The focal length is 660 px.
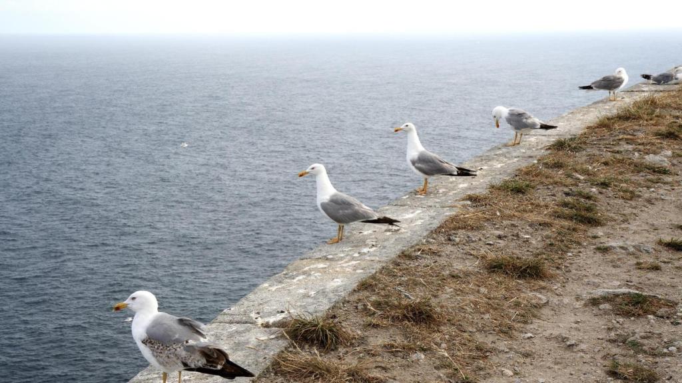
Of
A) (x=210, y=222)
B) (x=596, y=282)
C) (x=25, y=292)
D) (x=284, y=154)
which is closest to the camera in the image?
(x=596, y=282)

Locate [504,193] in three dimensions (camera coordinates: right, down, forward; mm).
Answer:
(2641, 38, 10594)

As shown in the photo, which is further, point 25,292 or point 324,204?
point 25,292

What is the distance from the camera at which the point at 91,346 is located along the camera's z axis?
83.9ft

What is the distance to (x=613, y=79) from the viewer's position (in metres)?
21.6

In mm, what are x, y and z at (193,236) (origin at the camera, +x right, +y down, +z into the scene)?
(-7936, 2419, 35281)

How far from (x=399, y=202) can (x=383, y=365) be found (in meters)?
5.42

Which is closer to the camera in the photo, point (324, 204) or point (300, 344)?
point (300, 344)

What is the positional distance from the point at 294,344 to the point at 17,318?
25.3 metres

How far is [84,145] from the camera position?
2261 inches

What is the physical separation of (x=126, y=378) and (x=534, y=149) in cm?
1672

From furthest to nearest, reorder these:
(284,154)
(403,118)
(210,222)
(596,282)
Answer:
(403,118) > (284,154) > (210,222) > (596,282)

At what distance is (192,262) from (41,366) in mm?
9031

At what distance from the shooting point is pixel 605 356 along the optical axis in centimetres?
600

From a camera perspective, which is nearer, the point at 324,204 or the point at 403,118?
the point at 324,204

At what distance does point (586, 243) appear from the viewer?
862cm

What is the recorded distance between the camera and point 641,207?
32.3ft

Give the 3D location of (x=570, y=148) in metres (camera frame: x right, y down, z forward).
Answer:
(4.56, -0.85, 13.04)

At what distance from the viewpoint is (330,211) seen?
10.5 metres

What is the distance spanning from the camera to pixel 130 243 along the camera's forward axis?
113 ft

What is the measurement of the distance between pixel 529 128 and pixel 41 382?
62.3 feet

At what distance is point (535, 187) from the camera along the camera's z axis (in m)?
10.9

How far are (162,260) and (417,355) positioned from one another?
2777 cm
